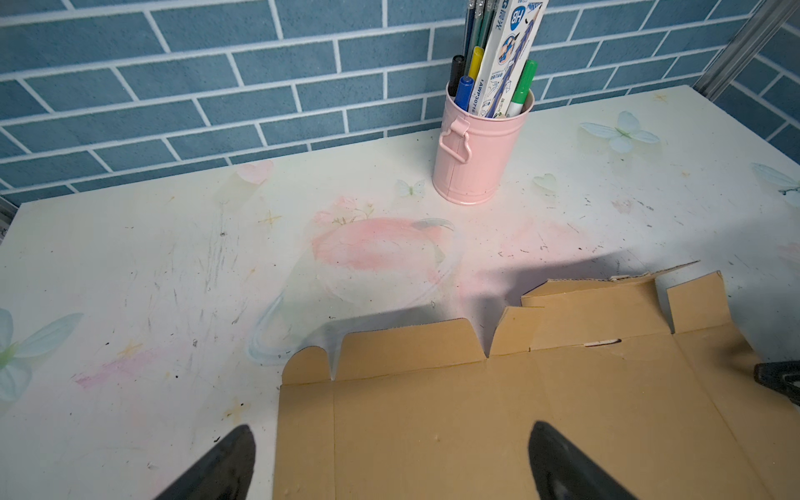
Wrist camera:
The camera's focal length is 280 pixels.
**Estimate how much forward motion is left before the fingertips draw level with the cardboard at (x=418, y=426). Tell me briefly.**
Roughly 4.4in.

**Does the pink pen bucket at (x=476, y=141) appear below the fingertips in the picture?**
No.

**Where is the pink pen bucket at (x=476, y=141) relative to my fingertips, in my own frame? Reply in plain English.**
To get to the pink pen bucket: 4.0in right, 2.8in up and 10.9in forward.

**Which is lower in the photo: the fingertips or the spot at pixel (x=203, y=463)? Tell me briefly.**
The spot at pixel (x=203, y=463) is lower in the photo.

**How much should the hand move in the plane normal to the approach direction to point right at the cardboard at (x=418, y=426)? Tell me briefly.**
Shift 1.1in right and 5.7in down.

